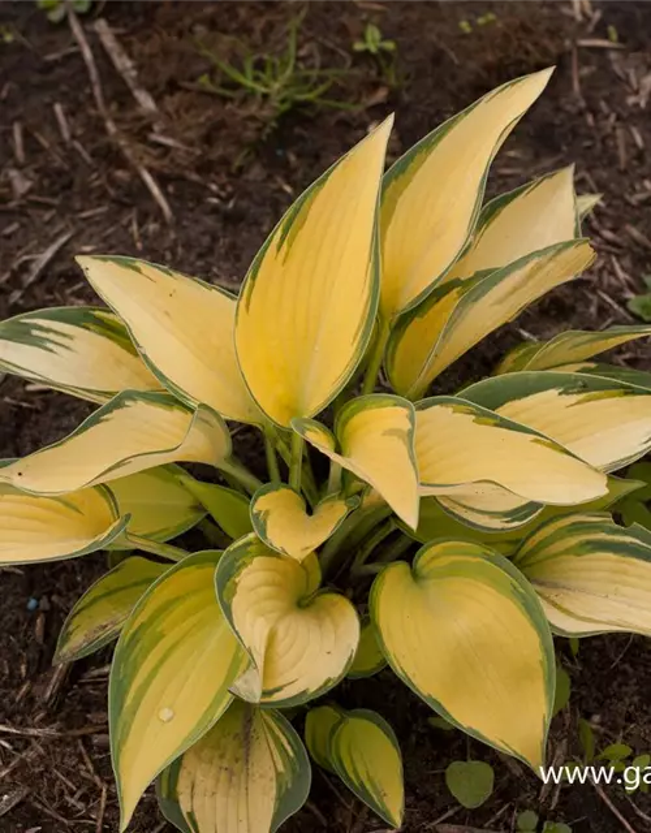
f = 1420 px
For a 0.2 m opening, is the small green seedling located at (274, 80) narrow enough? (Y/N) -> Y
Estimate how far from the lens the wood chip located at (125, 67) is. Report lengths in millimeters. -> around 837 mm
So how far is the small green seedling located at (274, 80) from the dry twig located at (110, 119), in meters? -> around 0.097 m
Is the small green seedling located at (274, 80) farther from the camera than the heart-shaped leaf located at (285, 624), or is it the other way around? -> the small green seedling
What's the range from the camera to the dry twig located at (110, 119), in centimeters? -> around 82.1 cm
